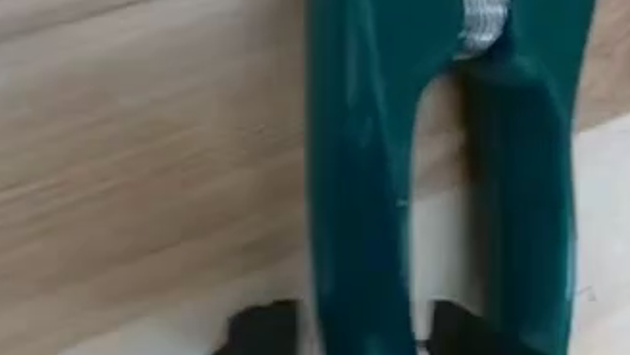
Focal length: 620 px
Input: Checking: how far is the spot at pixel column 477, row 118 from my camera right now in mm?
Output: 110 mm
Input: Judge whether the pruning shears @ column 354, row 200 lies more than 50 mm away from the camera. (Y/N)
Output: Y
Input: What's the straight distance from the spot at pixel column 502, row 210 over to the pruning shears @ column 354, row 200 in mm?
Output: 34 mm
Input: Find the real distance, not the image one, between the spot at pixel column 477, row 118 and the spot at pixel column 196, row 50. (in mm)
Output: 49 mm
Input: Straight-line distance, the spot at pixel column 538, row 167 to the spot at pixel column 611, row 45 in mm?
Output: 33 mm
